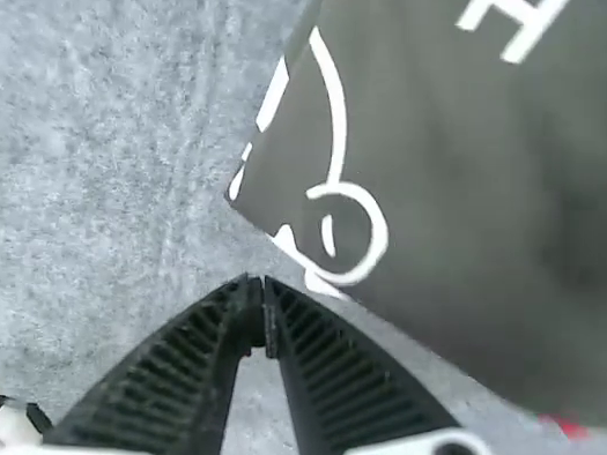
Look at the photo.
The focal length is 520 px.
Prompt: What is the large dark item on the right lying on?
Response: a speckled grey surface

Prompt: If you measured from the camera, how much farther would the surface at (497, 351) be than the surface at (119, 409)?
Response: about 58 mm

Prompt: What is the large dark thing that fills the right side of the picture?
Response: It looks like a piece of dark fabric, possibly a shirt, with white printed markings.

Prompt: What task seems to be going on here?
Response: picking up or folding a cloth

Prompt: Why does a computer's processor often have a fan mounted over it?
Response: The fan helps carry away heat so the processor does not overheat.

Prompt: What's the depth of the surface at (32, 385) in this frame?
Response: about 223 mm

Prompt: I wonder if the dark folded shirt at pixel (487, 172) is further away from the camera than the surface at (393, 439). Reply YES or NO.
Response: YES

